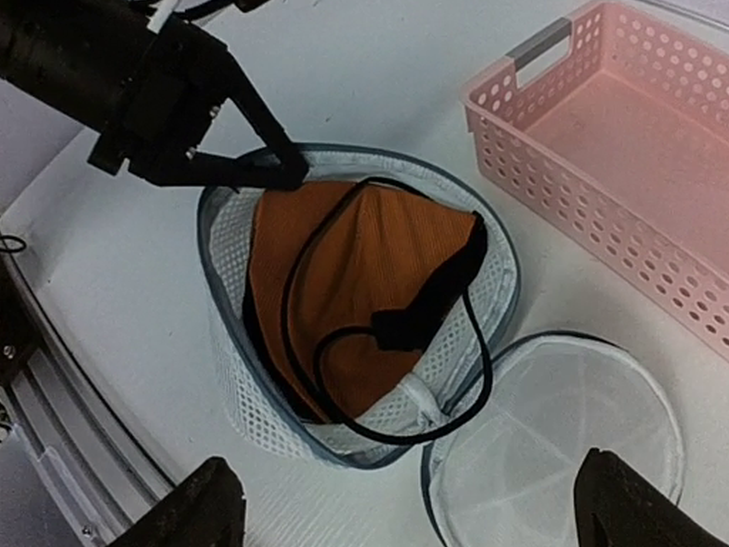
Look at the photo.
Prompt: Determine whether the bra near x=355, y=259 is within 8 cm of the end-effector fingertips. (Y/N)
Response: N

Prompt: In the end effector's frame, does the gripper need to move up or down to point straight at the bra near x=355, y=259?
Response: down

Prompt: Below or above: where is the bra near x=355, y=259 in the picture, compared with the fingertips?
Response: above

